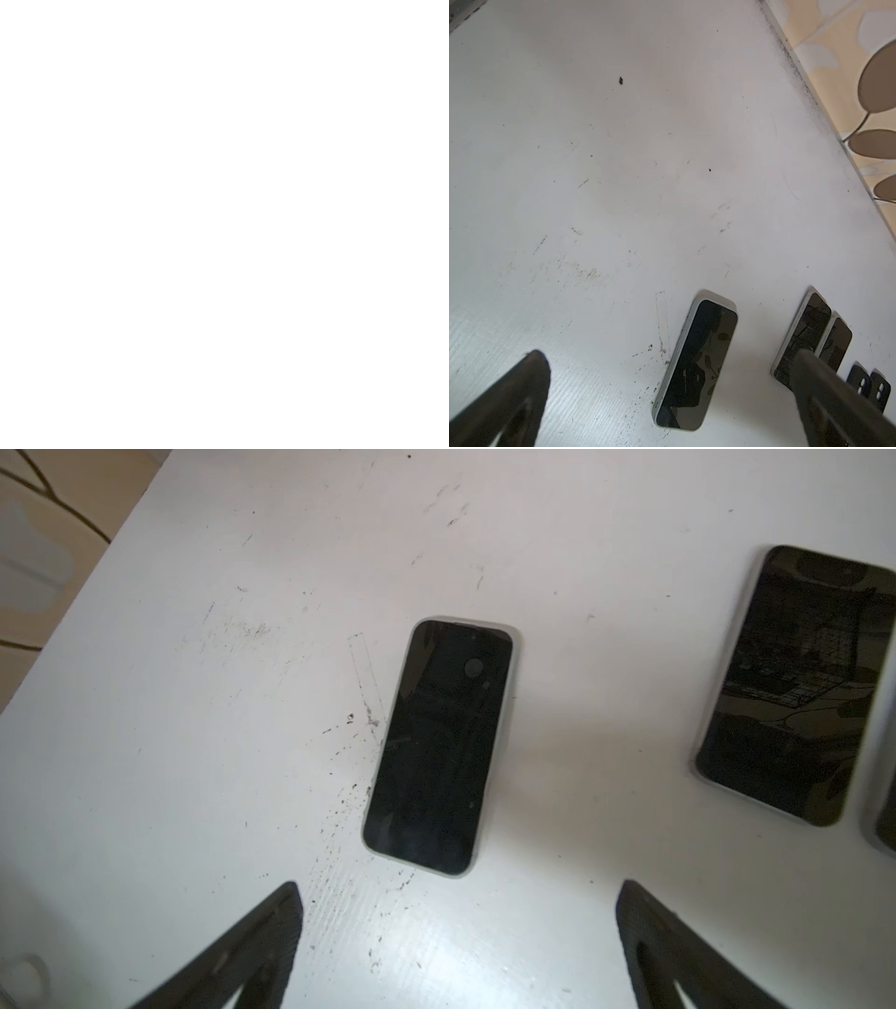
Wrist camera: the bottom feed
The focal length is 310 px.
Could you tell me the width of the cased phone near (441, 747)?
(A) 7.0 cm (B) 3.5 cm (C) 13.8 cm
(A)

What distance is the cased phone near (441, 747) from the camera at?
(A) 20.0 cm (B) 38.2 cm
(A)

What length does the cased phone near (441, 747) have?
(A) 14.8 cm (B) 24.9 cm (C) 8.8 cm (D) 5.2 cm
(A)

